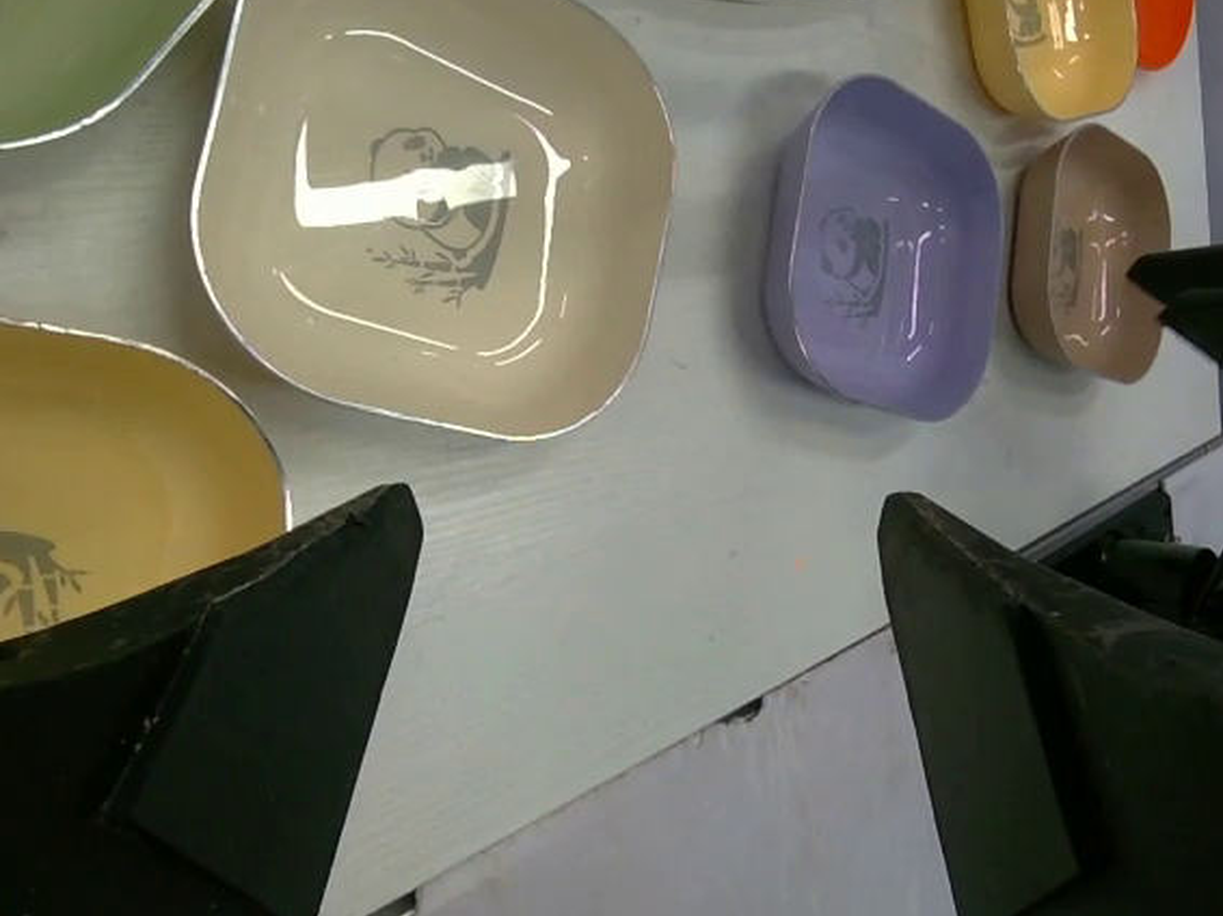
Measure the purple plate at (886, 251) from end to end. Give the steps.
True span ≈ 14.4 cm
Edge pixels: (867, 402), (906, 91)
Span in the image = √((906 − 867)² + (402 − 91)²) = 313 px
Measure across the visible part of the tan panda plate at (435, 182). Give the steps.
True span ≈ 14.4 cm
Edge pixels: (213, 122), (663, 227)
Span in the image = √((663 − 213)² + (227 − 122)²) = 462 px
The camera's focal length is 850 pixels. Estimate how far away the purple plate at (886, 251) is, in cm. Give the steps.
Depth = focal length × true span / span in the image = 850 × 14.4 / 313 = 39.1 cm
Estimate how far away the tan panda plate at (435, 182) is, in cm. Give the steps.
Depth = focal length × true span / span in the image = 850 × 14.4 / 462 = 26.5 cm
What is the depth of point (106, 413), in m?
0.220
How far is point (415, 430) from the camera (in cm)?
28.3
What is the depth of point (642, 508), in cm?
34.1
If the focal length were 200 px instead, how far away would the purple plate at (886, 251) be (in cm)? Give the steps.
Depth = focal length × true span / span in the image = 200 × 14.4 / 313 = 9.2 cm
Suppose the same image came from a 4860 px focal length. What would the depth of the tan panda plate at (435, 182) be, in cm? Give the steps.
Depth = focal length × true span / span in the image = 4860 × 14.4 / 462 = 151.5 cm
